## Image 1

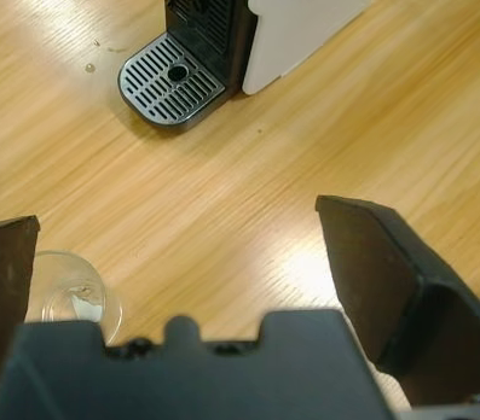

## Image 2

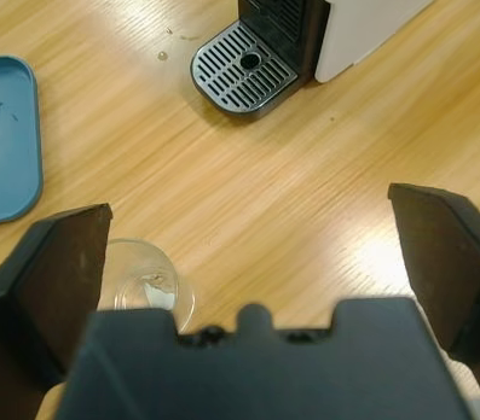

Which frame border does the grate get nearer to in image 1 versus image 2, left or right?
Left.
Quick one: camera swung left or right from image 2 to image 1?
Right.
